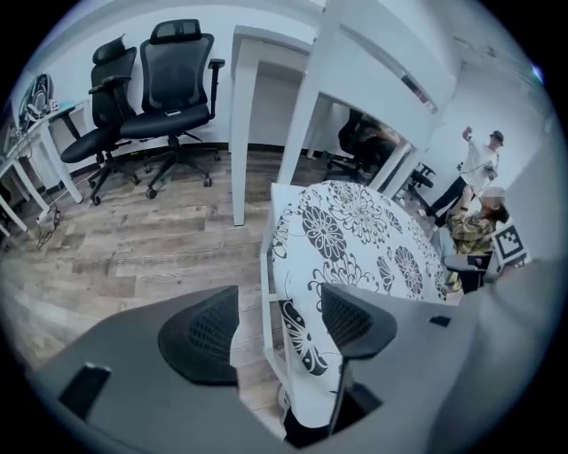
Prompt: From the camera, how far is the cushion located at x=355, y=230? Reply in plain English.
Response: The cushion located at x=355, y=230 sits about 227 mm away.

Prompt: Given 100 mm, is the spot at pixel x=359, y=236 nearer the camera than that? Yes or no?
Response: No

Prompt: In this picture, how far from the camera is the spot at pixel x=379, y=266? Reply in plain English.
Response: Depth: 199 mm.

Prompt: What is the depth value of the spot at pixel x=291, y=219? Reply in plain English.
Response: 196 mm, roughly.

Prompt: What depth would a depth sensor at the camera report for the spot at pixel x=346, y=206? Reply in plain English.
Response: 253 mm or so.

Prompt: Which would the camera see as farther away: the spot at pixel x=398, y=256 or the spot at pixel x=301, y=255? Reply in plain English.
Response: Farther: the spot at pixel x=398, y=256

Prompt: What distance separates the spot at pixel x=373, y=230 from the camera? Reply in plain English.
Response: Maybe 239 mm.

